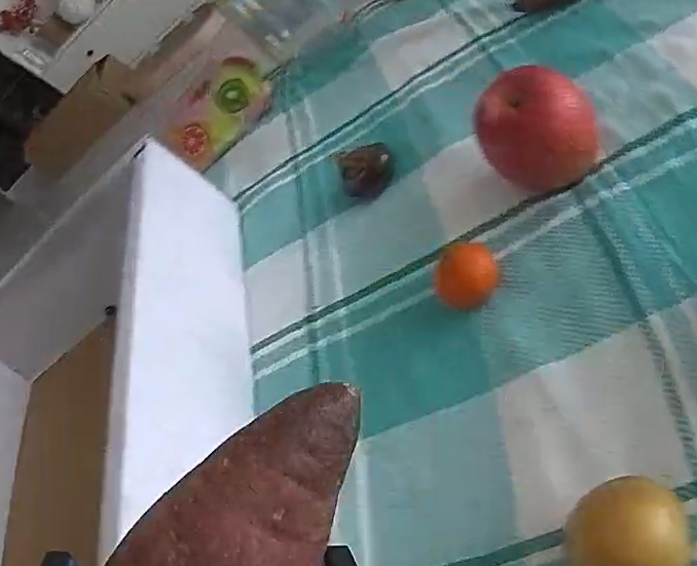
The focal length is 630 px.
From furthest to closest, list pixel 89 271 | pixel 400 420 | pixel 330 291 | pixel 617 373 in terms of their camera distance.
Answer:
1. pixel 89 271
2. pixel 330 291
3. pixel 400 420
4. pixel 617 373

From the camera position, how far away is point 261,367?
0.400 m

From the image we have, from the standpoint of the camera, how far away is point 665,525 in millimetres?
181

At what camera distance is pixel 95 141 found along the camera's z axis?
9.264ft

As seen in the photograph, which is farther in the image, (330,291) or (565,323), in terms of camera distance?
(330,291)

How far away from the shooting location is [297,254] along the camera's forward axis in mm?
445

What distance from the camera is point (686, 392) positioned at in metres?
0.234

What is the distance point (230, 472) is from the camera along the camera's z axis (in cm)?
10.1

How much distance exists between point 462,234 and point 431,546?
0.173 metres

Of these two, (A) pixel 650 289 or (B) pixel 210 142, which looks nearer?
(A) pixel 650 289

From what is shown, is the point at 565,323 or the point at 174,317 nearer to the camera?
the point at 565,323

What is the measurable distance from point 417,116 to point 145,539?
394 millimetres

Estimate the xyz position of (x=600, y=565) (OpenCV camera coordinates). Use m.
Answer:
(0.089, 0.086, 0.184)

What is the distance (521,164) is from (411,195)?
0.102 m

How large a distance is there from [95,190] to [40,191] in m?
3.068

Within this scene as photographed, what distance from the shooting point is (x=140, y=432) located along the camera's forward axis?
0.281m

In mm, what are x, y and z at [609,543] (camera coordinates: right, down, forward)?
(90, 79, 184)

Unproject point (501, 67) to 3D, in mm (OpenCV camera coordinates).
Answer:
(111, -152, 419)

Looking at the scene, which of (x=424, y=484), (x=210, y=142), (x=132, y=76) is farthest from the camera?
(x=132, y=76)

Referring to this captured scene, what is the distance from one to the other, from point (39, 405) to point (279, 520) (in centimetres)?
55.5

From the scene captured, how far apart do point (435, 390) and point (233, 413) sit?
123mm

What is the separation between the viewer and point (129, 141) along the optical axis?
2.553m

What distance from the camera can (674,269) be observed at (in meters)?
0.267
